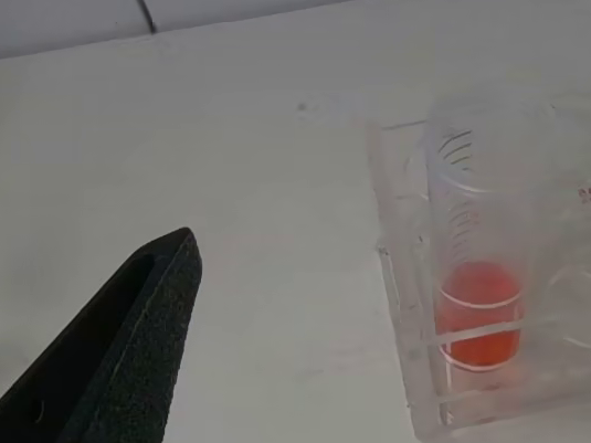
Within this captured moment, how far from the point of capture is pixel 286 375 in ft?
0.882

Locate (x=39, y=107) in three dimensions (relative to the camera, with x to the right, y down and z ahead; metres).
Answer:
(-0.125, -0.056, 0.393)

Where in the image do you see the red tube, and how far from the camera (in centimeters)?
[479,245], 27.7 centimeters

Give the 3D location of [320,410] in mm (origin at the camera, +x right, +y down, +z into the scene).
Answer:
(10, 68, 256)

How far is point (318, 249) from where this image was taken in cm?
30.3

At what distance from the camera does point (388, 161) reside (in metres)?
0.325

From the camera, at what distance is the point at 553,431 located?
0.762 ft

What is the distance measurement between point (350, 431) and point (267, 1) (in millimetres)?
252

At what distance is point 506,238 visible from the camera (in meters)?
0.277

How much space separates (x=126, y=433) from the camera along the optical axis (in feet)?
0.305

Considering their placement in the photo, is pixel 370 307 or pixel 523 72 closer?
pixel 370 307

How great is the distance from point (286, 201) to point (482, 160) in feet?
0.292

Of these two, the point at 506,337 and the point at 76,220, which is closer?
the point at 506,337

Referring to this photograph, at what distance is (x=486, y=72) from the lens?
35.3 cm

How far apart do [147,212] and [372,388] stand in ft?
0.446

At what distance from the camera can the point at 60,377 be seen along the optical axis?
9.1 centimetres

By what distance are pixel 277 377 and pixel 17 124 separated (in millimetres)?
204
